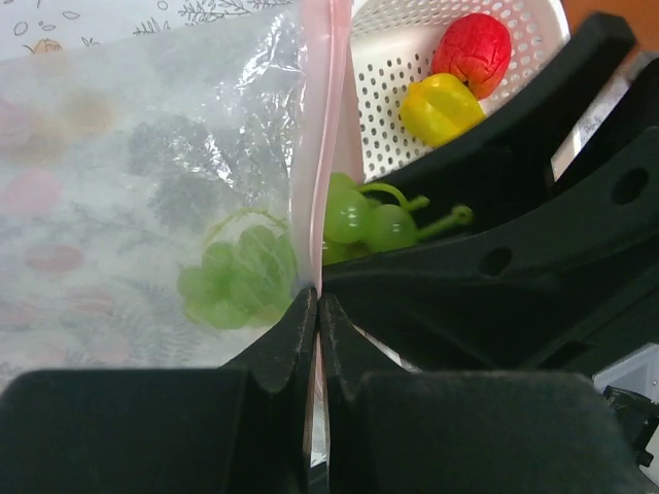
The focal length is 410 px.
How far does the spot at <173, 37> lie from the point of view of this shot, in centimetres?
28.8 cm.

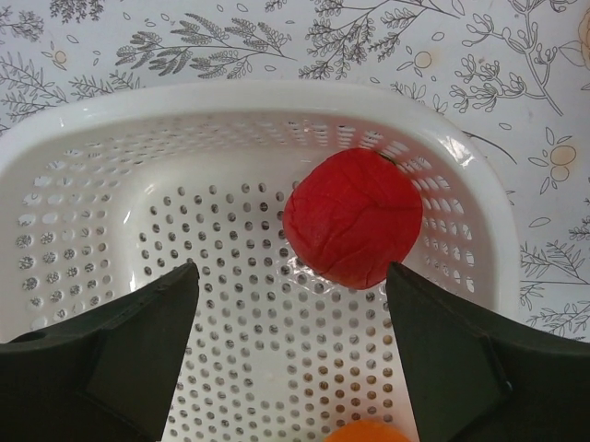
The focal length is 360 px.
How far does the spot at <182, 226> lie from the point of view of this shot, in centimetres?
23.7 cm.

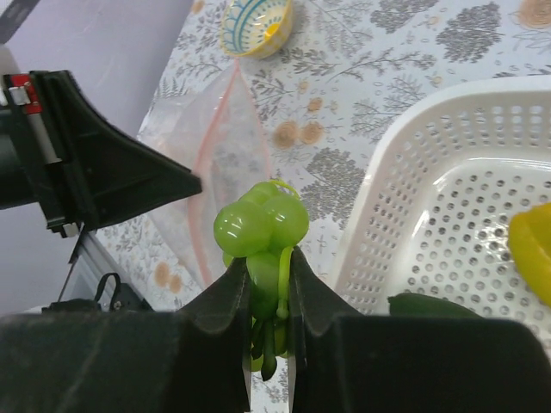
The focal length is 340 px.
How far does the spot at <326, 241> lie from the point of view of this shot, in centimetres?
38.4 cm.

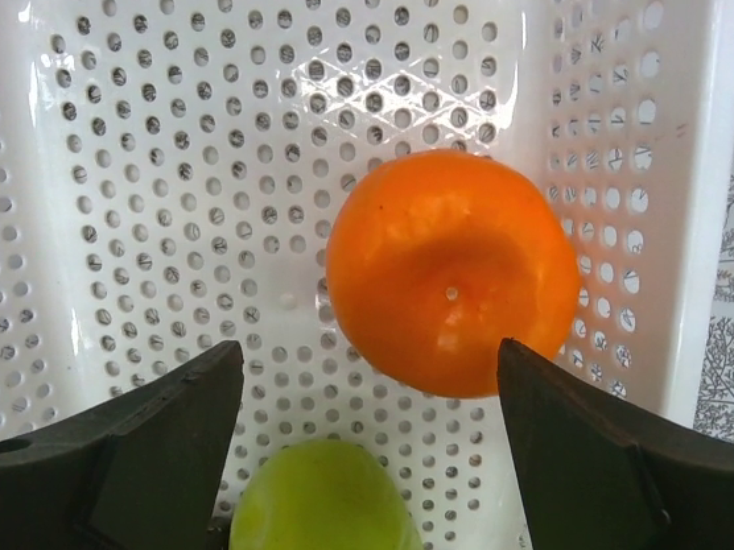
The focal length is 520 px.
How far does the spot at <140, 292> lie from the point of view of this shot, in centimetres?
21.7 cm.

